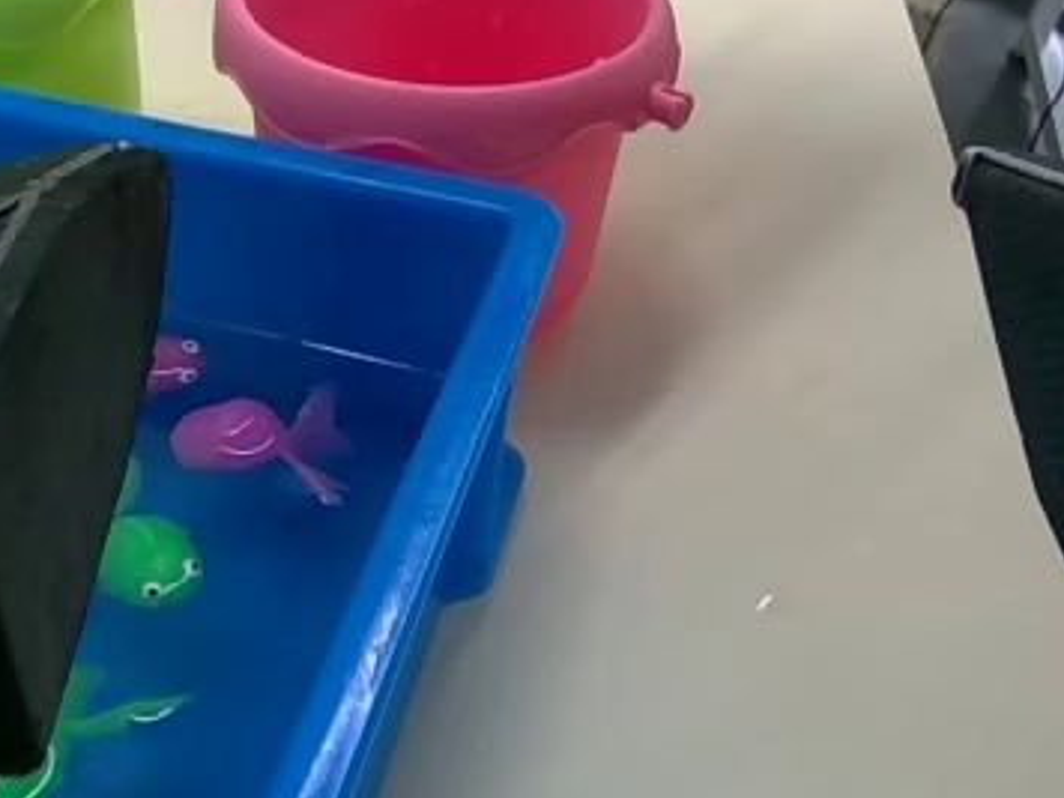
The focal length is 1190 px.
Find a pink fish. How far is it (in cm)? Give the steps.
Position in the image: (237, 434)
Opposite edges: (195, 411), (349, 451)
Apparent span = √((349 − 195)² + (451 − 411)²) = 159 px
Real span ≈ 3.4 cm
Distance = focal length × real span ÷ apparent span = 1190 × 3.4 ÷ 159 = 25.4 cm
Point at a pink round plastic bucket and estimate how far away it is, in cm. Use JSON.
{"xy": [488, 40], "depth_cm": 32.4}
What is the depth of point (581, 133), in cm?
25.1
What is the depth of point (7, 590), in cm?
6.3
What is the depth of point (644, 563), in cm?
25.6
